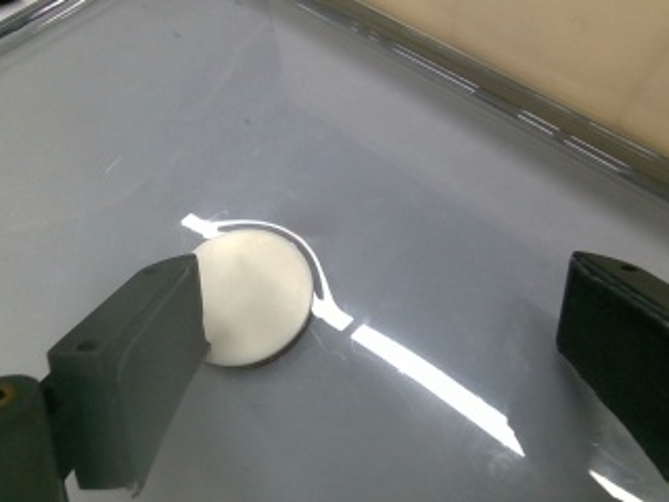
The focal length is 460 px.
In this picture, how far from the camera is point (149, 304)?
approximately 6.9 centimeters
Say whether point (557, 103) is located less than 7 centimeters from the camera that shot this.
no
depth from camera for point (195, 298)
approximately 8.4 centimeters
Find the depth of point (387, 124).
approximately 13.8 centimeters
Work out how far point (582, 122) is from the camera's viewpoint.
approximately 13.0 centimeters
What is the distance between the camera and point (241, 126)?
approximately 14.2 centimeters
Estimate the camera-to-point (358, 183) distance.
approximately 12.9 centimeters
